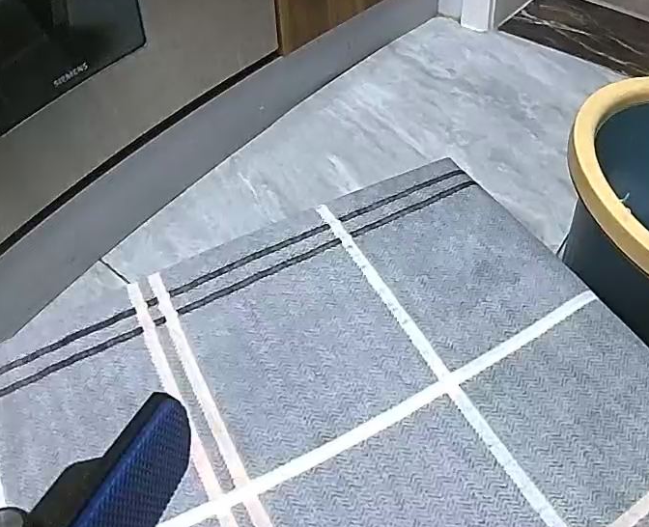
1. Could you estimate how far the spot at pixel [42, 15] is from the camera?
roughly 48.0cm
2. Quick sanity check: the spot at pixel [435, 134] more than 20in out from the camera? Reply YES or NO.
YES
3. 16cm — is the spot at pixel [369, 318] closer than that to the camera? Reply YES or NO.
NO
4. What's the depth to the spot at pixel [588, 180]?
roughly 32.6cm
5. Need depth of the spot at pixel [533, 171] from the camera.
roughly 74.9cm
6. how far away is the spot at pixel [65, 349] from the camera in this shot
roughly 32.8cm
